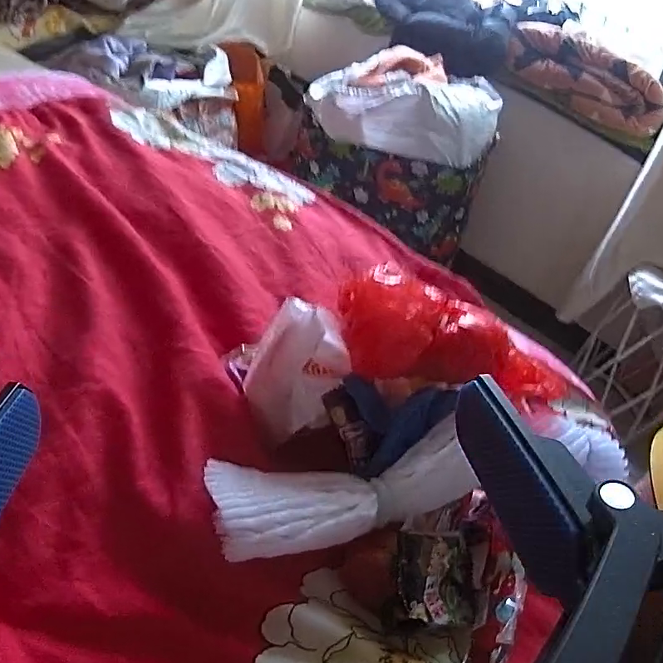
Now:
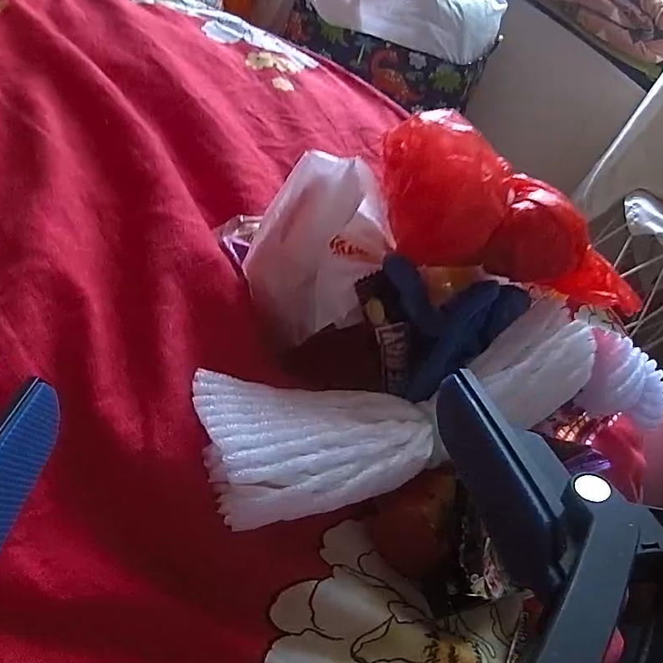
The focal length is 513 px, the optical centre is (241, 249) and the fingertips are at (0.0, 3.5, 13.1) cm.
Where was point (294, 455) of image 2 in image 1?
[270, 511]
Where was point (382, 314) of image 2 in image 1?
[344, 417]
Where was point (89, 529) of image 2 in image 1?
[131, 569]
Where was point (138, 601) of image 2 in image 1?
[165, 619]
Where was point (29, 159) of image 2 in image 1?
[76, 301]
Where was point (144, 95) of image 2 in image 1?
[164, 241]
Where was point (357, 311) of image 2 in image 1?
[324, 416]
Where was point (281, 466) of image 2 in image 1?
[260, 518]
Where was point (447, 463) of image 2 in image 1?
[394, 520]
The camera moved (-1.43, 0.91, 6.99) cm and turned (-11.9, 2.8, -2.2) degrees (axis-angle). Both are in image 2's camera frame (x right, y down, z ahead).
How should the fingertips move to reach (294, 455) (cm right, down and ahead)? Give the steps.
Match in image 1: (270, 511)
Lens distortion: too large to triangulate
Depth ≈ 12.1 cm
Right of the camera ≈ 1.3 cm
Down from the camera ≈ 5.2 cm
Offset = (right, down, depth) − fingertips = (1.3, 5.2, 12.1) − (0.0, 3.5, 13.1) = (1.3, 1.7, -1.0) cm
Between the fingers? maybe
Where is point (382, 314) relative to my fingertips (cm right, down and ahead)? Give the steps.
Match in image 1: (344, 417)
Lens distortion: small
Corrected for the turn = (344, 417) rotated by (11.9, -2.8, 2.2) degrees = (310, 307)
Parallax in x = 310 − 382 = -72 px
Pixels from centre = 310 − 241 = 69 px
Depth = (focal length × move right − pixels from centre × move ahead) ÷ parallax = (513 × (-1.43) − 69 × 6.99) ÷ (-72) = (-733.59 − 482.31) ÷ (-72) = -1215.9 ÷ (-72) = 16.9 cm
Right of the camera ≈ 4.8 cm
Down from the camera ≈ 2.2 cm
Offset = (right, down, depth) − fingertips = (4.8, 2.2, 16.9) − (0.0, 3.5, 13.1) = (4.8, -1.3, 3.8) cm
Between the fingers? no
